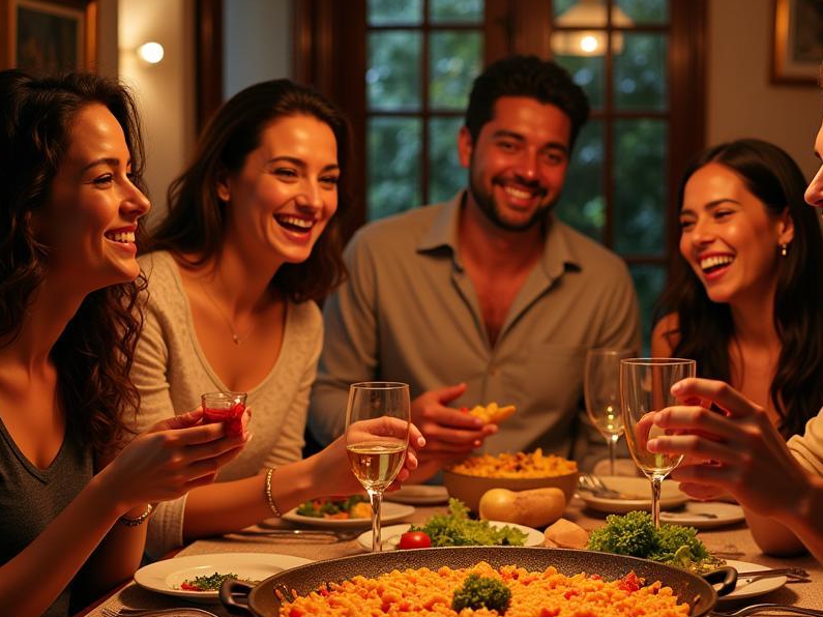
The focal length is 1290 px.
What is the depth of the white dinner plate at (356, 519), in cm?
218.0
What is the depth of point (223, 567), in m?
1.78
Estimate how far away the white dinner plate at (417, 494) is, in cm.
242.6
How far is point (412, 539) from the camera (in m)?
1.81
